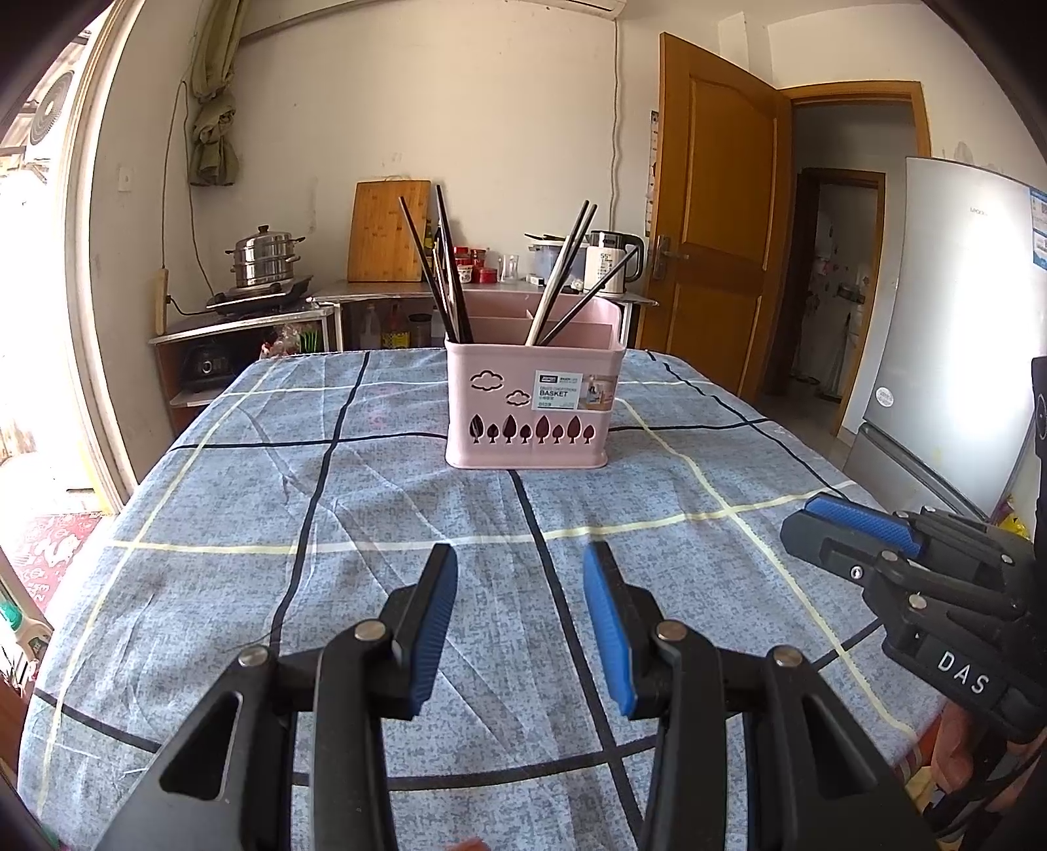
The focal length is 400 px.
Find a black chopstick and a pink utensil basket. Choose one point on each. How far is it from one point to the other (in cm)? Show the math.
Black chopstick: pixel (438, 294), depth ≈ 30.7 cm
Pink utensil basket: pixel (525, 406), depth ≈ 33.1 cm
Gap in the image plane ≈ 11.5 cm
Depth gap = 33.1 - 30.7 = 2.4 cm
Straight-line distance = sqrt(gap in the image plane^2 + depth gap^2) = sqrt(11.5^2 + 2.4^2) = 11.7 cm
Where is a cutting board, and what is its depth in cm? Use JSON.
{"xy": [383, 252], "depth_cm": 140.6}
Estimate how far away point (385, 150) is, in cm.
124.6
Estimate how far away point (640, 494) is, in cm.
32.7
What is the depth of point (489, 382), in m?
0.318
